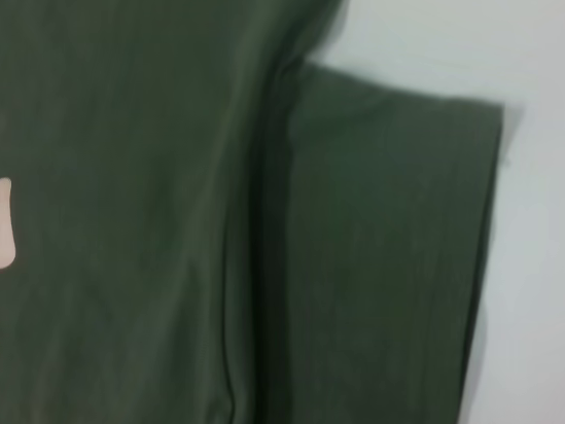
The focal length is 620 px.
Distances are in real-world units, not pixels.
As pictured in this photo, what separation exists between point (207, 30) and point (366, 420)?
199mm

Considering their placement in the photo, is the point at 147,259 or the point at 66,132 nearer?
the point at 147,259

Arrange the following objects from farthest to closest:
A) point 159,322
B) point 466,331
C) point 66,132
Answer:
1. point 66,132
2. point 159,322
3. point 466,331

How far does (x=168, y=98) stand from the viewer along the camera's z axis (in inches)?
12.16

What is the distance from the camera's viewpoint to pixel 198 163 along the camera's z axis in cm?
28.9

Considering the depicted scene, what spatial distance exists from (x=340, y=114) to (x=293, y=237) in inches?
2.29

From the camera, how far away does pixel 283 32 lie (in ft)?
0.975

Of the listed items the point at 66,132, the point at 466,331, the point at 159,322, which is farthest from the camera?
the point at 66,132

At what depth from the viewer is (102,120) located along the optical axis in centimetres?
32.0

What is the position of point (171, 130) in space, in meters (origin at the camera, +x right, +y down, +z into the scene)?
(-0.053, -0.039, 0.301)

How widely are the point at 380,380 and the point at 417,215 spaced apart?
0.067 m

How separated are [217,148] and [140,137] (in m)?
0.045

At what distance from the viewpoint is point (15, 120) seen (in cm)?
34.2

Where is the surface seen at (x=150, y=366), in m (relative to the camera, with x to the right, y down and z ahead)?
(-0.056, 0.066, 0.264)

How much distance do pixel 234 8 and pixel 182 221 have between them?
0.364ft

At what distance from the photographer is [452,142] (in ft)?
0.834

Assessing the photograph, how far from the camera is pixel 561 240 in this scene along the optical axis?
0.760ft

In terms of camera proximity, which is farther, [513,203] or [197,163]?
[197,163]

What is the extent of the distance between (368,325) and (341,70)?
11.5 cm

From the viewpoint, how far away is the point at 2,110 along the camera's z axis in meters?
0.347

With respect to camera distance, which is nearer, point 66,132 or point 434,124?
point 434,124

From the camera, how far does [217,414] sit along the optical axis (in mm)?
247

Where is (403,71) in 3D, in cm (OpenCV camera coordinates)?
(5.3, -6.1, 27.3)
